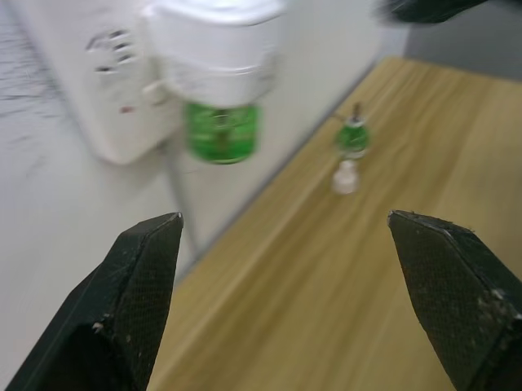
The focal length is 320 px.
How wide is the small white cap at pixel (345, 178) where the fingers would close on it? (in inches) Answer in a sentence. Width-wise, the small white cap at pixel (345, 178) comes in at 1.3 inches.
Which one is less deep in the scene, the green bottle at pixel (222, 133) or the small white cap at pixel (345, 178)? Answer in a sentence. Between the green bottle at pixel (222, 133) and the small white cap at pixel (345, 178), the one that comes first in depth is the green bottle.
